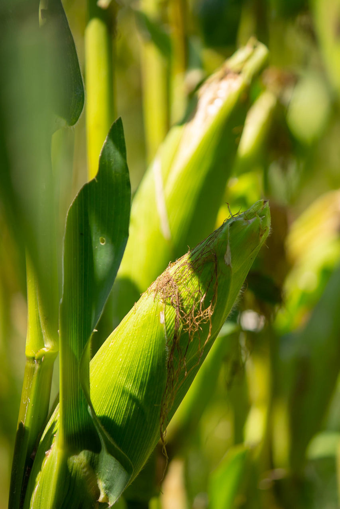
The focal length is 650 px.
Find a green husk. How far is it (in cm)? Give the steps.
Location: (187, 178)
Edges: (115, 323), (256, 42)
Size in the image = √((256 − 115)² + (323 − 42)²) = 314 px
Real size ≈ 24.4 cm
Distance = focal length × real size / size in the image = 650 × 24.4 / 314 = 50.5 cm
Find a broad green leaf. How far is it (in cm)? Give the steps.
Location: (74, 332)
Edges: (68, 506), (117, 121)
Size in the image = √((117 − 68)² + (506 − 121)²) = 388 px
Real size ≈ 23.2 cm
Distance = focal length × real size / size in the image = 650 × 23.2 / 388 = 38.9 cm
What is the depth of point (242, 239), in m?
0.386
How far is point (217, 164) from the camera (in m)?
0.505
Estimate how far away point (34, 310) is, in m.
0.396
